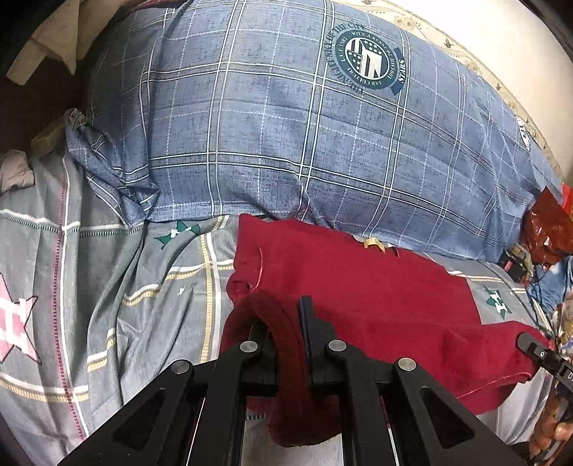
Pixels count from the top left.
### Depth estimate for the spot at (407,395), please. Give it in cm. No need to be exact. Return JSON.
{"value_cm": 5}

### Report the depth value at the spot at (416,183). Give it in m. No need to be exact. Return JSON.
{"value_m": 0.32}

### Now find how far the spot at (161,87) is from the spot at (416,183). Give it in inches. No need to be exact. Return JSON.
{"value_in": 18}

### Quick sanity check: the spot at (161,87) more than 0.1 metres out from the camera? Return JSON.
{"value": true}

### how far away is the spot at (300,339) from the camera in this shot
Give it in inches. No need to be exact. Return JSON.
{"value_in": 3}

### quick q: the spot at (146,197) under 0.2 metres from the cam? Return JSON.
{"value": false}

